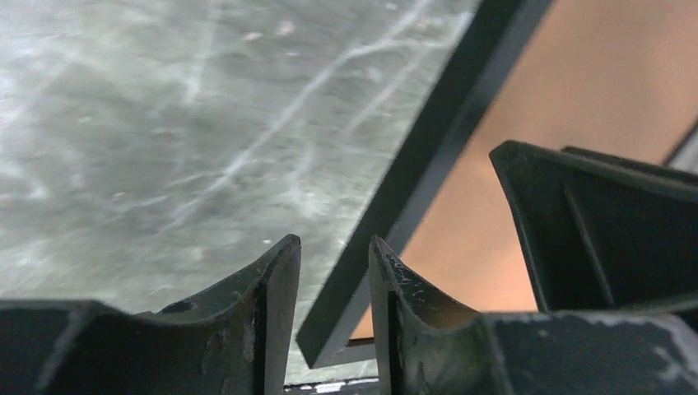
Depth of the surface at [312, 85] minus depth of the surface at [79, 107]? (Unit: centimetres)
about 3.7 centimeters
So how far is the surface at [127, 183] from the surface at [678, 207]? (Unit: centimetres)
about 19.0 centimeters
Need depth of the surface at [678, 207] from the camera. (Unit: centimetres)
about 10.9 centimeters
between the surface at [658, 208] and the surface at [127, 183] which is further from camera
the surface at [127, 183]
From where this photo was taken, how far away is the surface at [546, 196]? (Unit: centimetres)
about 14.1 centimeters
